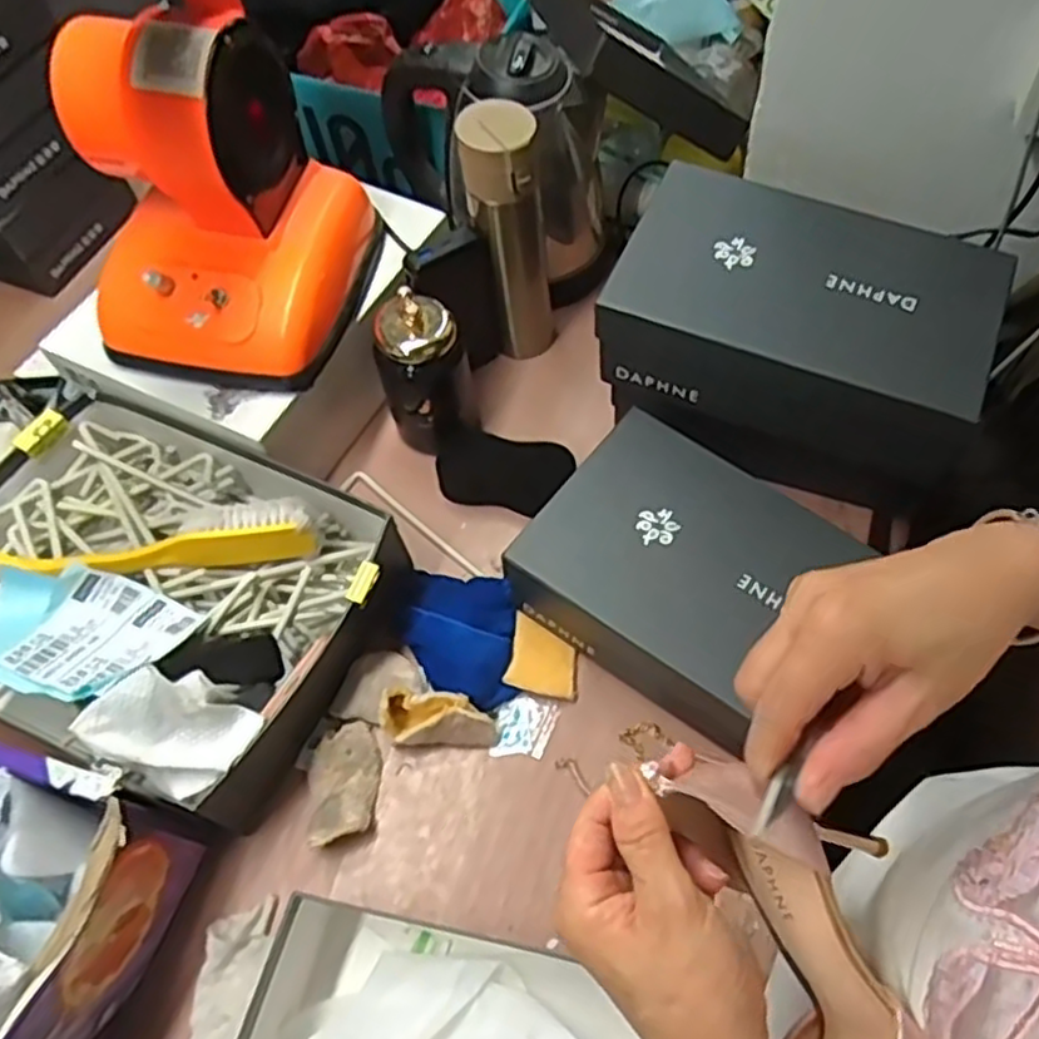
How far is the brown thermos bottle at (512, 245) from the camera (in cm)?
74.7
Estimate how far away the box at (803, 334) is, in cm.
67.8
